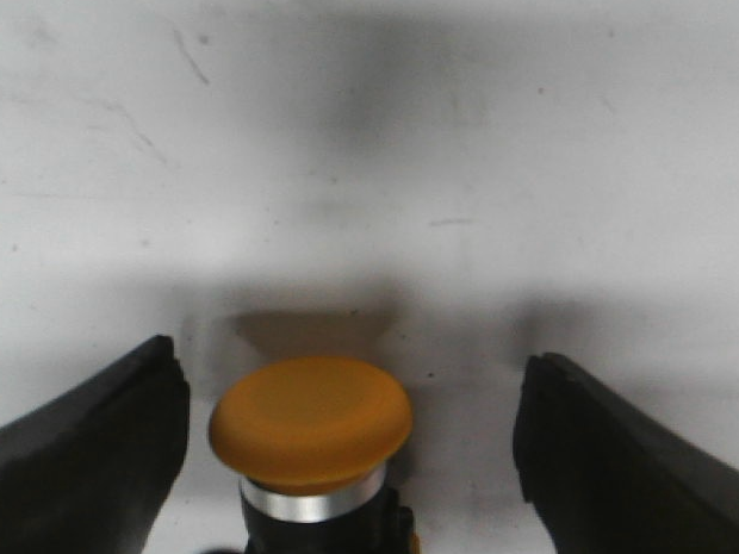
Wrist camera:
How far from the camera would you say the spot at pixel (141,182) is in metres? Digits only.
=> 0.121
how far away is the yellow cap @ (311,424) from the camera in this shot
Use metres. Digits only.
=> 0.106
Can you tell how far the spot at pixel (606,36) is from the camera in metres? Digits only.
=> 0.118
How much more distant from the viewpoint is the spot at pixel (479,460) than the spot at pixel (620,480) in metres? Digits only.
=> 0.055
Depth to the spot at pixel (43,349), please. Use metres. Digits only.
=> 0.128
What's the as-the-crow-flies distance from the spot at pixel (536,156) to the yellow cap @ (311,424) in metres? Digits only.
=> 0.072
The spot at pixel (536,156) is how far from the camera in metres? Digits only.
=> 0.124
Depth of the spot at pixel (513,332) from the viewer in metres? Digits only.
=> 0.133
